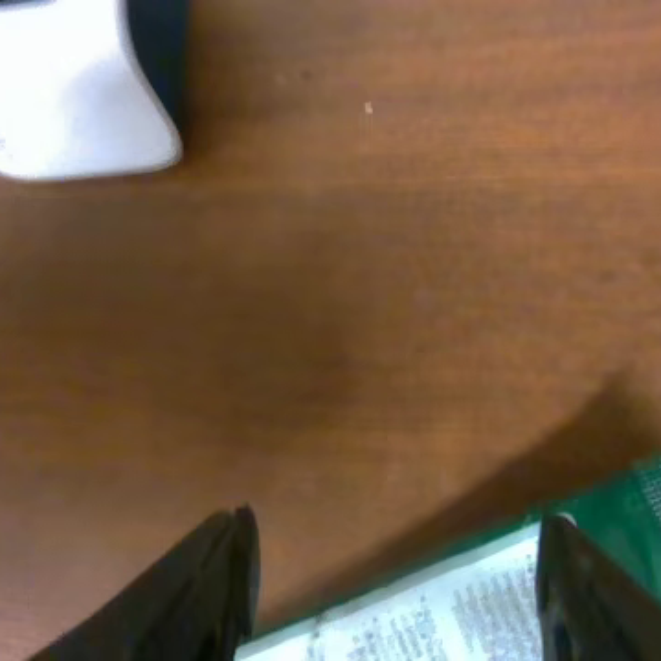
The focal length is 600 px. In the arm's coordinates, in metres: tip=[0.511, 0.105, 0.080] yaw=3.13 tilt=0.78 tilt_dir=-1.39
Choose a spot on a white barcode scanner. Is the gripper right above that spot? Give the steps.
White barcode scanner: pixel (43, 79)
Spot straight below the gripper: (435, 541)
Offset right in the image ≈ -0.122 m
Offset up in the image ≈ 0.143 m
Image right, in the arm's axes = (cos(yaw), sin(yaw)) = (cos(3.13), sin(3.13)) = (-1.000, 0.012)
Image up, in the arm's axes = (-sin(yaw), cos(yaw)) = (-0.012, -1.000)
Move = offset right × image right + offset up × image up = -0.122 × (-1.000, 0.012) + 0.143 × (-0.012, -1.000) = (0.120, -0.144) m
New position = tip + move = (0.511, 0.105) + (0.120, -0.144) = (0.631, -0.039) m
Distance to move = √(0.120² + (-0.144)²) = 0.187 m
Lined up (within 0.02 m)? 0.187 ≥ 0.02, so no
